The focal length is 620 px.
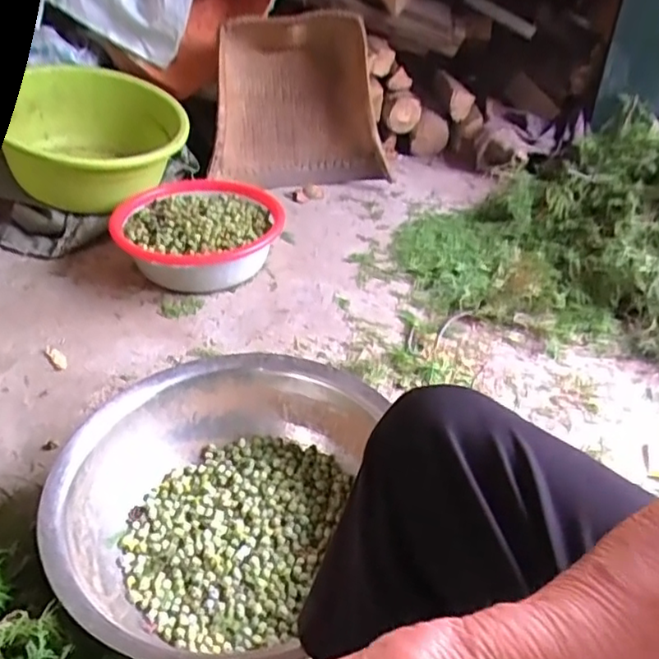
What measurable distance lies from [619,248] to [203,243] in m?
0.828

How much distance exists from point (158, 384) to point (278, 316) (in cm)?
38.9

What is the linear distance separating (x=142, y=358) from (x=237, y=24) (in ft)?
2.660

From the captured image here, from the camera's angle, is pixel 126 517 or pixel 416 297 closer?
pixel 126 517

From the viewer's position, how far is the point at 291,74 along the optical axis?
5.050 ft

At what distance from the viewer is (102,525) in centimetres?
78.7

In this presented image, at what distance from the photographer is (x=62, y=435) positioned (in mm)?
983

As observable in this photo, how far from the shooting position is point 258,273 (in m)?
1.332

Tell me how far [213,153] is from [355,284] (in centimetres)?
53.8

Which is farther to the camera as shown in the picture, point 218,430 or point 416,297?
point 416,297

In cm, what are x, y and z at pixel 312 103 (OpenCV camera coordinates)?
(-4.2, -56.5, 155.6)

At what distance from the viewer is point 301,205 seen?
5.233ft

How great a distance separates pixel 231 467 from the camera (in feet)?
2.958

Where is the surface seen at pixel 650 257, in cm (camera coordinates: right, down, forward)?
(63.7, -14.3, 124.5)

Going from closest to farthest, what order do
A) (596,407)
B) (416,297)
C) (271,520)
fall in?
1. (271,520)
2. (596,407)
3. (416,297)

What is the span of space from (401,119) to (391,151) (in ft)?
0.321

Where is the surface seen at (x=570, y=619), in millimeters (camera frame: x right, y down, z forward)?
(107, 128, 274)

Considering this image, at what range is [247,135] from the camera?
157.9 cm

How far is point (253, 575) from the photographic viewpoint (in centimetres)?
77.6

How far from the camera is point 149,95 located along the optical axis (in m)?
1.431

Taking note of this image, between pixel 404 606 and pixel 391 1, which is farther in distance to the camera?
pixel 391 1

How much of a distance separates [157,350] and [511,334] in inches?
26.22

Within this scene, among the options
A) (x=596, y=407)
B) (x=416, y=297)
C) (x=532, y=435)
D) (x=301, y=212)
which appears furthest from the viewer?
(x=301, y=212)
